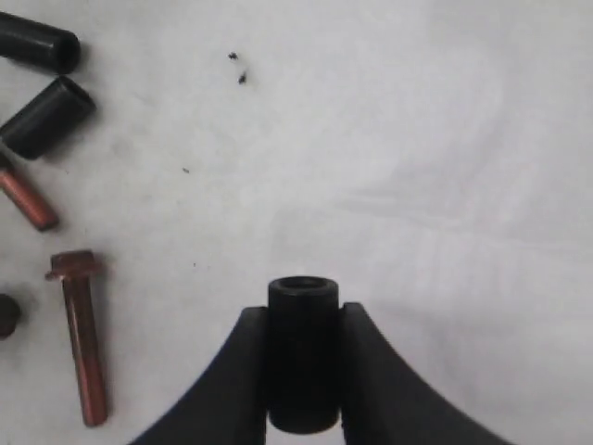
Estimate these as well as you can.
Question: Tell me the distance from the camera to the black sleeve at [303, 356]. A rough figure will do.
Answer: 10 cm

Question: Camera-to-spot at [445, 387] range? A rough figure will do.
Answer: 18 cm

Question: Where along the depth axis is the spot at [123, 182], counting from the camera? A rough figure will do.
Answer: 18 cm

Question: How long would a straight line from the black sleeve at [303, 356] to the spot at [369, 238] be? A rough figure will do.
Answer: 8 cm

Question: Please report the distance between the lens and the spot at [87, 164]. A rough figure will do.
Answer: 19 cm

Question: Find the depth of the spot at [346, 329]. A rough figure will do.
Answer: 10 cm

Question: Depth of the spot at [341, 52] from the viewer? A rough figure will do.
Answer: 18 cm

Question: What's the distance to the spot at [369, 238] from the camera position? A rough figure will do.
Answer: 18 cm

